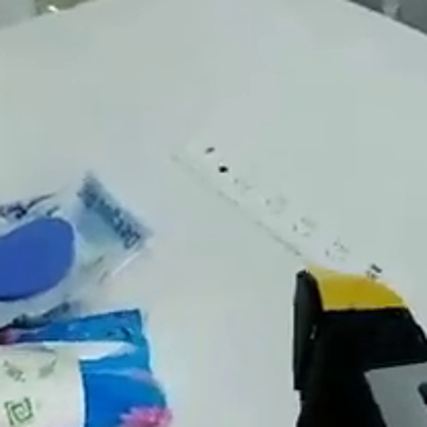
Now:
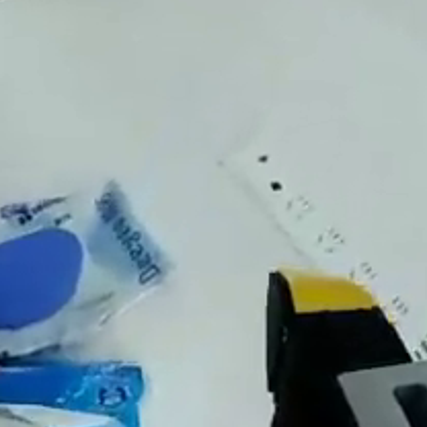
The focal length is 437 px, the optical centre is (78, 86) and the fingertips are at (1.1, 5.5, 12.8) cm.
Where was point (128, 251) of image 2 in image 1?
[111, 225]
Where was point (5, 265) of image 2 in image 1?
[10, 251]
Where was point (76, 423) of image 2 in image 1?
[101, 351]
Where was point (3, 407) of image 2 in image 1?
[37, 345]
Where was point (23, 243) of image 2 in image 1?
[23, 232]
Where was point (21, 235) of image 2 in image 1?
[20, 225]
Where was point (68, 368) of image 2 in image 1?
[79, 319]
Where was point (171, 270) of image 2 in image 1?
[150, 235]
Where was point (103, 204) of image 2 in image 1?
[84, 193]
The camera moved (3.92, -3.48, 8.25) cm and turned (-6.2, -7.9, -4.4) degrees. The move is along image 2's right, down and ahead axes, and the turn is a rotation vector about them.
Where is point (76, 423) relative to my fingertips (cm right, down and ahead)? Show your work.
Match in image 1: (101, 351)
Lens distortion: too large to triangulate
Depth by eye ≈ 18.8 cm
Right of the camera ≈ -0.1 cm
Down from the camera ≈ 18.7 cm
From the fingertips = (right, down, depth) - fingertips = (-0.1, 18.7, 18.8) - (1.1, 5.5, 12.8) = (-1.2, 13.2, 6.0) cm
Would the fingertips close on that exact spot? no
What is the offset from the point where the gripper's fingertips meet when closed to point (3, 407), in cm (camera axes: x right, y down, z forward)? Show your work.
Match in image 1: (37, 345)
Lens distortion: too large to triangulate
Depth by eye ≈ 18.9 cm
Right of the camera ≈ -4.2 cm
Down from the camera ≈ 17.6 cm
From the fingertips = (right, down, depth) - fingertips = (-4.2, 17.6, 18.9) - (1.1, 5.5, 12.8) = (-5.3, 12.1, 6.1) cm
Would the fingertips close on that exact spot? no
